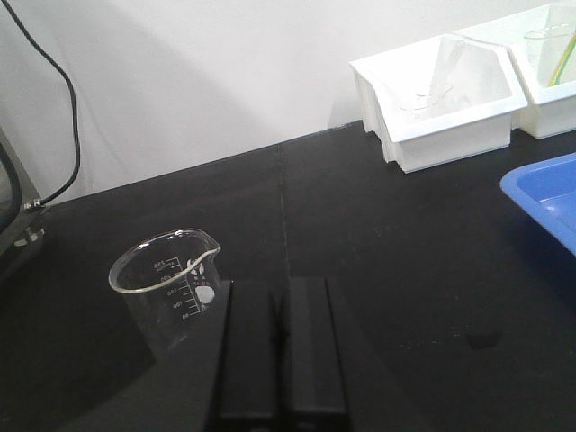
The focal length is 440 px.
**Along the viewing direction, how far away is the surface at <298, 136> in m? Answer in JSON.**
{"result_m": 0.809}

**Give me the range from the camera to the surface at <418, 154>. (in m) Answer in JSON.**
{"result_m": 0.542}

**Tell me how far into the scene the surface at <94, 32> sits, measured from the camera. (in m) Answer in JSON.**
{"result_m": 0.727}

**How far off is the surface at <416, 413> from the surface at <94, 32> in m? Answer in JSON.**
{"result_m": 0.794}

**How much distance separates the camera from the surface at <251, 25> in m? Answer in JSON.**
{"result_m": 0.727}

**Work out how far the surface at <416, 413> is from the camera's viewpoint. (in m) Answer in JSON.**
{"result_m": 0.068}

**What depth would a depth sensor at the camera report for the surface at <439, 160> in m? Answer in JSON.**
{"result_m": 0.549}

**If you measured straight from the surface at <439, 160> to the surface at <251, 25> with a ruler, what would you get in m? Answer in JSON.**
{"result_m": 0.382}

